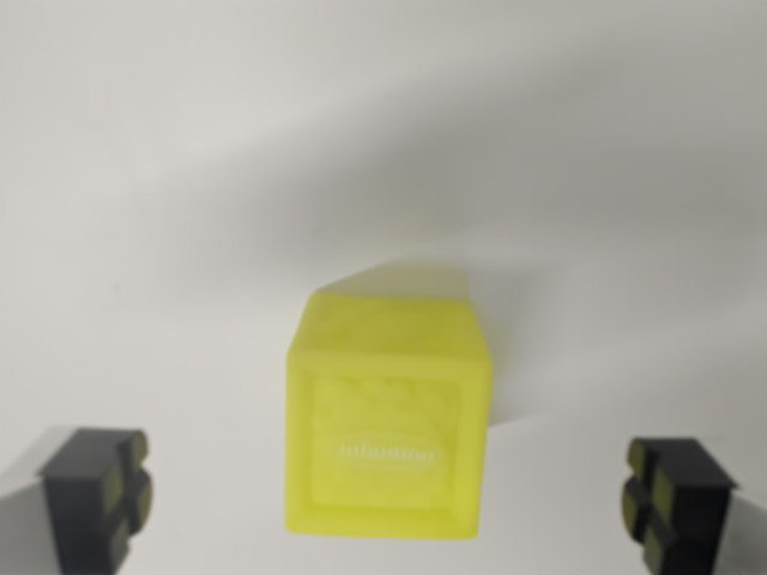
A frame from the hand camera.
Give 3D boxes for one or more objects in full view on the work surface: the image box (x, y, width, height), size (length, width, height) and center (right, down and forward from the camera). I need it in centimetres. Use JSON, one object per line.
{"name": "yellow cube block", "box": [286, 292, 205, 246], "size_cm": [5.5, 5.4, 5.8], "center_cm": [0.2, 3.6, 18.7]}

